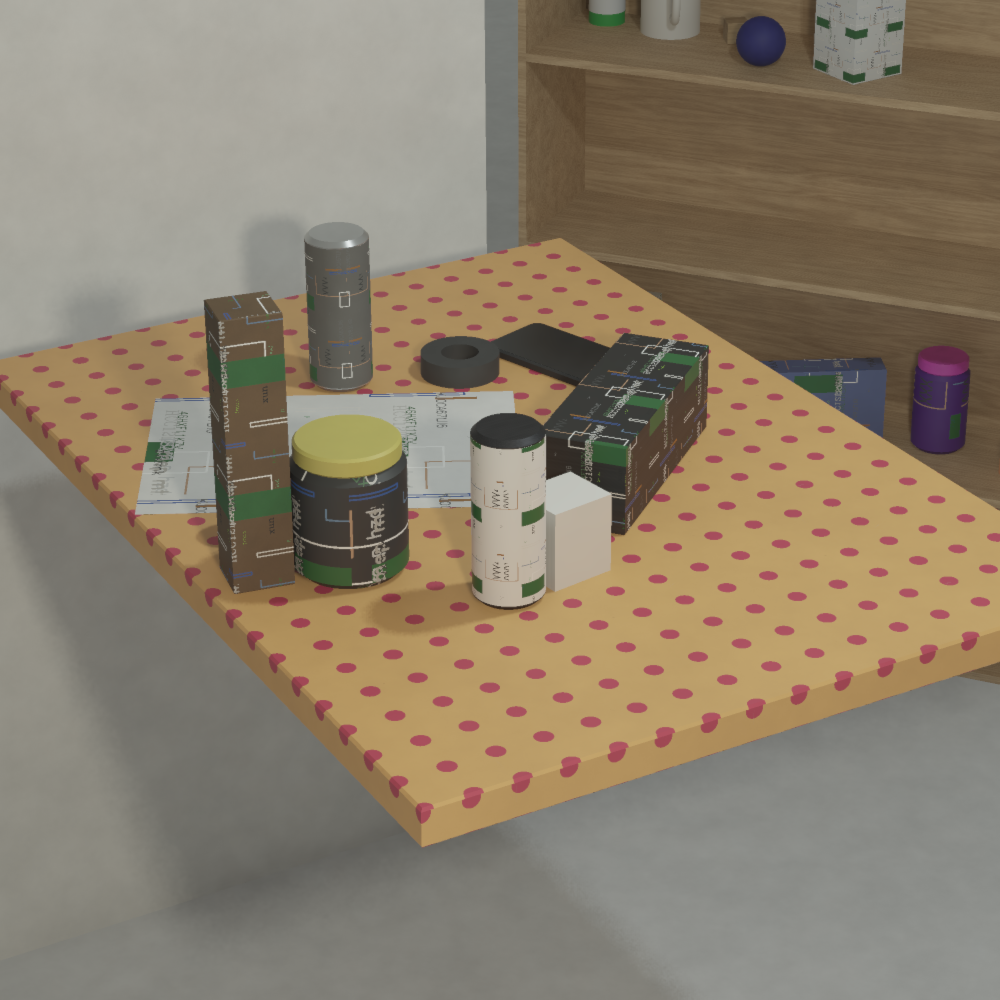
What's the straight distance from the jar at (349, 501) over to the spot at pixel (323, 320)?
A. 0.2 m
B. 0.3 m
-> B. 0.3 m
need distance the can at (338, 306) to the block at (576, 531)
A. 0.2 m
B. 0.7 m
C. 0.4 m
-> C. 0.4 m
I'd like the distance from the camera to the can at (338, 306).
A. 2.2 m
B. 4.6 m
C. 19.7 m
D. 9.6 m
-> A. 2.2 m
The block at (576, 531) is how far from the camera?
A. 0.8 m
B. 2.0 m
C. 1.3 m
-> B. 2.0 m
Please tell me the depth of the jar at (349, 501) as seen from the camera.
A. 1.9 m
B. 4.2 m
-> A. 1.9 m
